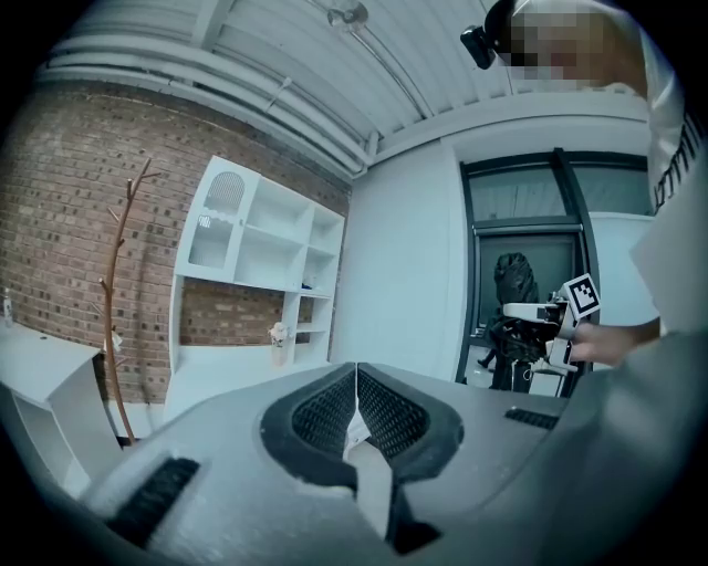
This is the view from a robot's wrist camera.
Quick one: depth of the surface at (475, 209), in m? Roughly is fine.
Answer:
approximately 1.27 m
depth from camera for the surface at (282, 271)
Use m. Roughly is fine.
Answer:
approximately 1.19 m
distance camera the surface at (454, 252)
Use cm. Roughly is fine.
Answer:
approximately 97 cm
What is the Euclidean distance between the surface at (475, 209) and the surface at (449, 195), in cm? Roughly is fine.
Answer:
approximately 50 cm
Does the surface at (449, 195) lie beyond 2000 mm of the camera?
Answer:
no
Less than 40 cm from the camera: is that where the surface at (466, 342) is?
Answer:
no
